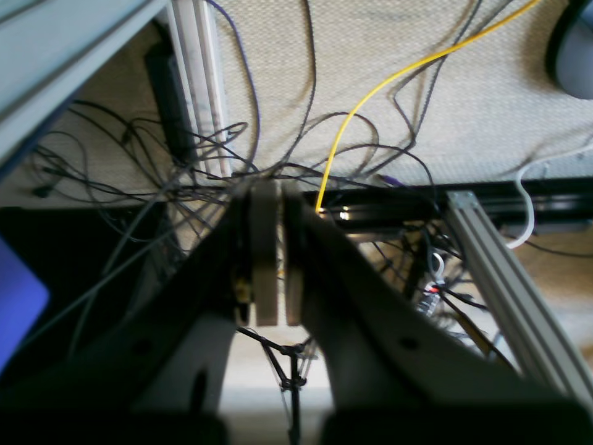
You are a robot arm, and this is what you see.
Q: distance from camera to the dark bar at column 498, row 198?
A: 0.758 m
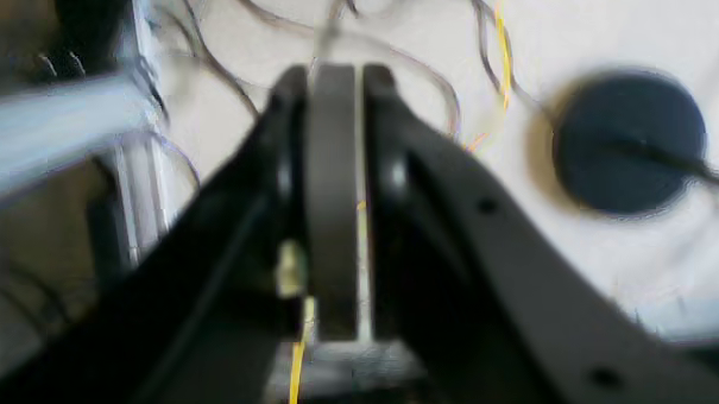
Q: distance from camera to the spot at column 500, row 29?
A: 0.844 m
